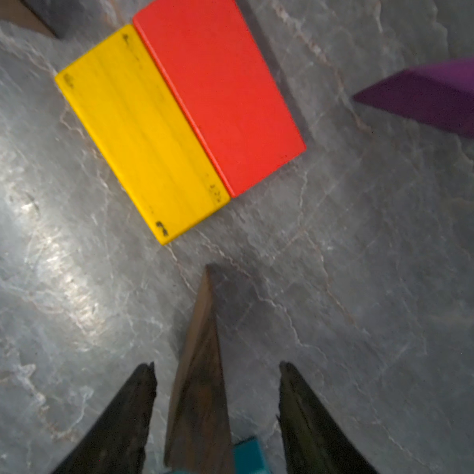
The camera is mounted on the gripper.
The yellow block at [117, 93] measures 2.8 cm across.
